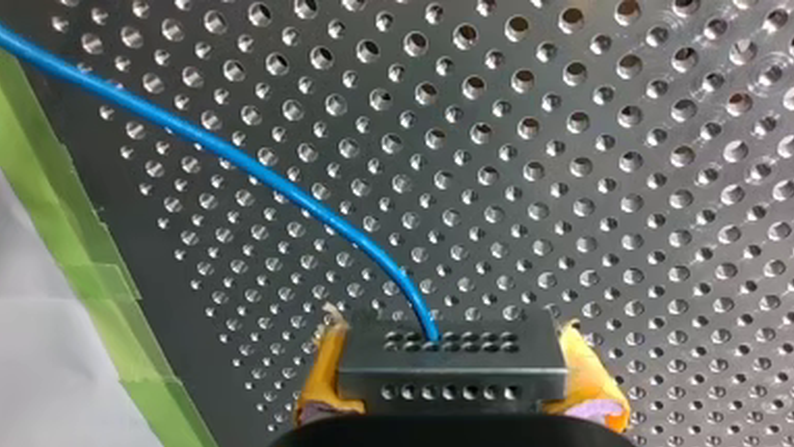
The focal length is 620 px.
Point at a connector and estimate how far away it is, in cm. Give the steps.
Location: (452, 352)
Opposite edges: (339, 362), (562, 362)
Size in pixels = 562 − 339 = 223 px
Physical size ≈ 4.1 cm
Depth = focal length × physical size ÷ size in pixels = 620 × 4.1 ÷ 223 = 11.4 cm
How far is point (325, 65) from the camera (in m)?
0.26
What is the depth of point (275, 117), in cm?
27.7
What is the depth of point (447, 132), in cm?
26.8
